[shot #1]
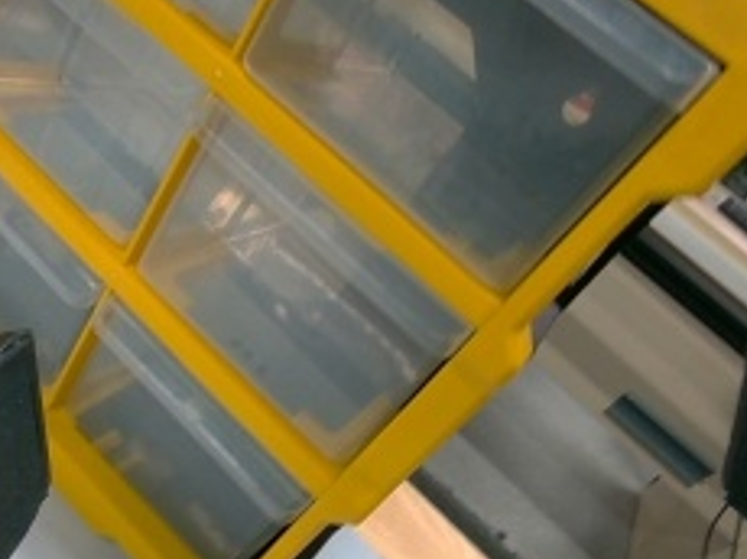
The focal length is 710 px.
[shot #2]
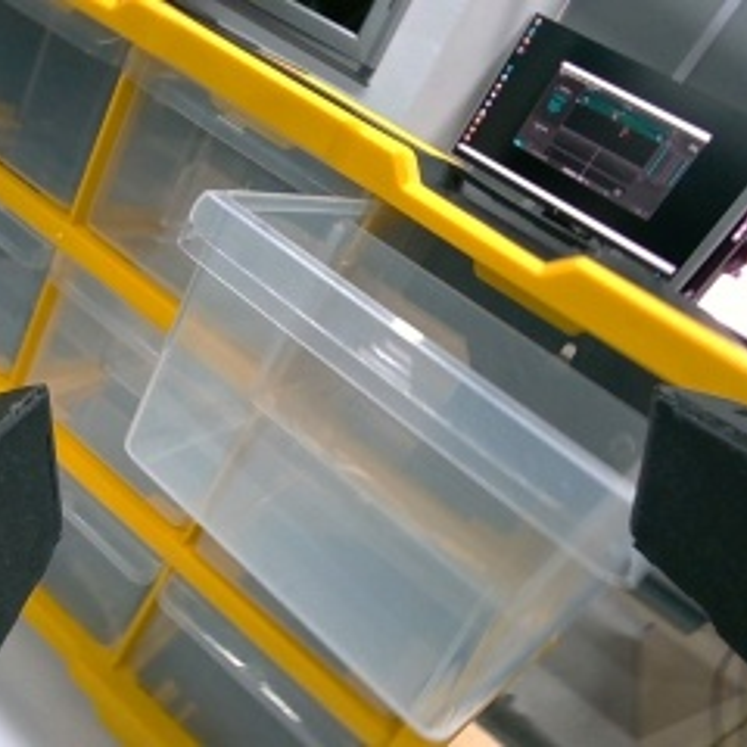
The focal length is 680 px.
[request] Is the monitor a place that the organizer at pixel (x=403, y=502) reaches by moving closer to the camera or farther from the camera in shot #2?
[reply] Farther
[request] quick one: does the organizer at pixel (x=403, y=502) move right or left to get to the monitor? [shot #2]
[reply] Right
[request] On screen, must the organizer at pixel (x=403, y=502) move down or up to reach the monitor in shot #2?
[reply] Up
